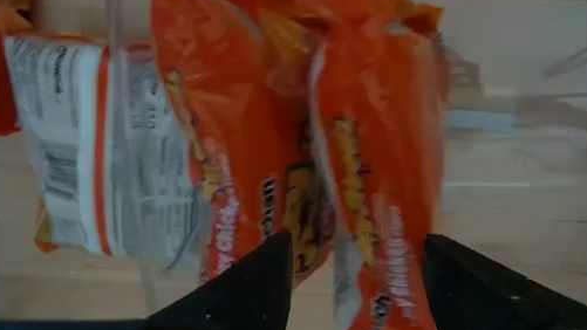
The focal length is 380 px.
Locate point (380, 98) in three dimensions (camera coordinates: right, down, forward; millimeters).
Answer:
(24, -18, 102)

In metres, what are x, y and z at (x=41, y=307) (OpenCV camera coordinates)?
(-0.210, 0.120, 0.328)

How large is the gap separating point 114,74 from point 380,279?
6.19 inches

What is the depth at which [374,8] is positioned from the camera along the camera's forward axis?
0.346 feet

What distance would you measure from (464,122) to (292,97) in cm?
11.9

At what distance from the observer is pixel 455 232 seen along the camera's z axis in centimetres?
22.6

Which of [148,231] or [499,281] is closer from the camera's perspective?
[499,281]

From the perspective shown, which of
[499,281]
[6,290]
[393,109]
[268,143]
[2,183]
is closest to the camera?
[499,281]

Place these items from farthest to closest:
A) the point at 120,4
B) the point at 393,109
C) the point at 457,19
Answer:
1. the point at 120,4
2. the point at 457,19
3. the point at 393,109

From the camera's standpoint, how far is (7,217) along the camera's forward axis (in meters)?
0.297

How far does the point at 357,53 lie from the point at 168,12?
63 mm

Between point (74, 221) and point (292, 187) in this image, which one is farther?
point (74, 221)

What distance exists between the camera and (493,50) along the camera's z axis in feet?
0.612

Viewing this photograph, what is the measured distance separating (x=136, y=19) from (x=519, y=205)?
24.3cm

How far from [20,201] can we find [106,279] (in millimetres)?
82

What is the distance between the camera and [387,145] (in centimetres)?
10.5

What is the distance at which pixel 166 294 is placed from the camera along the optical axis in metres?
0.294

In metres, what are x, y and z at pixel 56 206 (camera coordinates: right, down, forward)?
(-0.133, 0.024, 0.223)

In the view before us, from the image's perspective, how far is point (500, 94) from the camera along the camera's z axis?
0.633 feet

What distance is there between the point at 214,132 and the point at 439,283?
82 millimetres

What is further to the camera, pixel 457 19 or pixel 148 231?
pixel 148 231

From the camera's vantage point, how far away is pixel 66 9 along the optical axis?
8.97 inches

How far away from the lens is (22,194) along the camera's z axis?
28.6 cm
